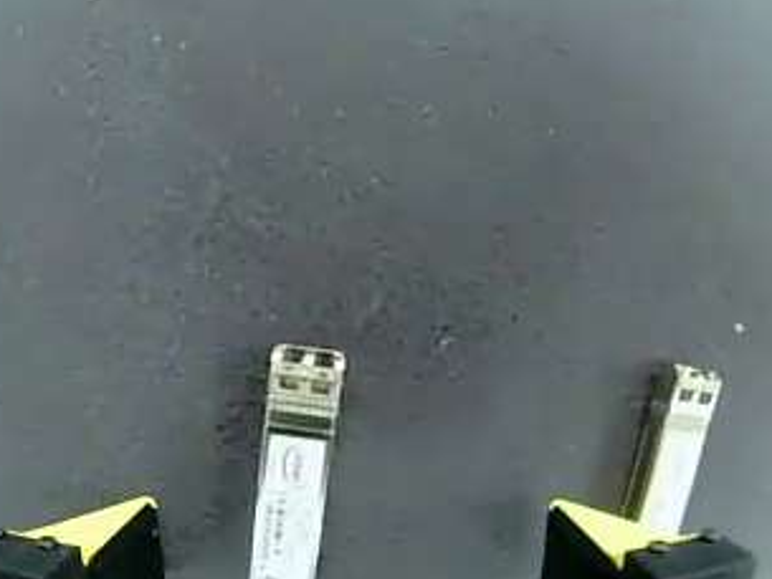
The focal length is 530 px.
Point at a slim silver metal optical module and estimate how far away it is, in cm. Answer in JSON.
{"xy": [307, 377], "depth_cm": 9.9}
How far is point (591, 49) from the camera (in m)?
0.112
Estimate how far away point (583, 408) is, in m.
0.108
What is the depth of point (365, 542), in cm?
10.5
